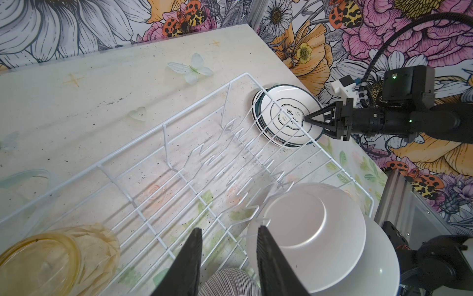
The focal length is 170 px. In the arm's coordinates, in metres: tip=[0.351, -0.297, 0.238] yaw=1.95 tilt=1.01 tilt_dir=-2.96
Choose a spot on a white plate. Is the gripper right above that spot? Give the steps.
White plate: pixel (317, 228)
Spot straight below the gripper: (188, 242)
Gap right in the image ~ 0.152 m
Gap up in the image ~ 0.014 m
Image right, in the arm's axes = (cos(yaw), sin(yaw)) = (cos(1.95), sin(1.95)) = (-0.370, 0.929)
Image up, in the arm's axes = (-sin(yaw), cos(yaw)) = (-0.929, -0.370)
Move = gap right * image right + gap up * image up = 0.152 * (-0.370, 0.929) + 0.014 * (-0.929, -0.370) = (-0.069, 0.136) m
New position = tip + move = (0.351, -0.297) + (-0.069, 0.136) = (0.282, -0.161) m
Length of the move = sqrt((-0.069)**2 + 0.136**2) = 0.153 m
Lined up (within 0.02 m)? 0.153 >= 0.02, so no
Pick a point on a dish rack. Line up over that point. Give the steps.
Dish rack: pixel (197, 173)
Spot straight below the gripper: (188, 242)
Gap right in the image ~ 0.004 m
Gap up in the image ~ 0.113 m
Image right, in the arm's axes = (cos(yaw), sin(yaw)) = (cos(1.95), sin(1.95)) = (-0.370, 0.929)
Image up, in the arm's axes = (-sin(yaw), cos(yaw)) = (-0.929, -0.370)
Move = gap right * image right + gap up * image up = 0.004 * (-0.370, 0.929) + 0.113 * (-0.929, -0.370) = (-0.106, -0.038) m
New position = tip + move = (0.351, -0.297) + (-0.106, -0.038) = (0.245, -0.335) m
Length of the move = sqrt((-0.106)**2 + (-0.038)**2) = 0.113 m
Already lined up (within 0.02 m)? 0.113 >= 0.02, so no
